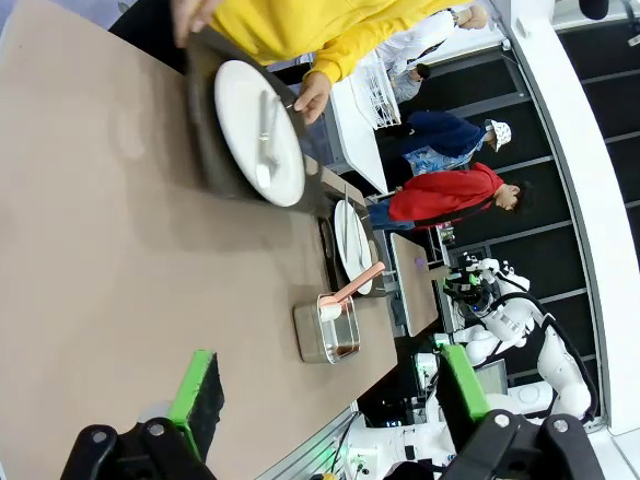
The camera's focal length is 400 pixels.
> Determine whether the spot at pixel (22, 441) or the spot at pixel (510, 75) is closer to the camera. Return JSON.
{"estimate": "spot at pixel (22, 441)"}
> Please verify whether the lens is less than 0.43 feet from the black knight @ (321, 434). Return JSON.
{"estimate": null}
> Locate a tan counter with one point. Return JSON.
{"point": [74, 254]}
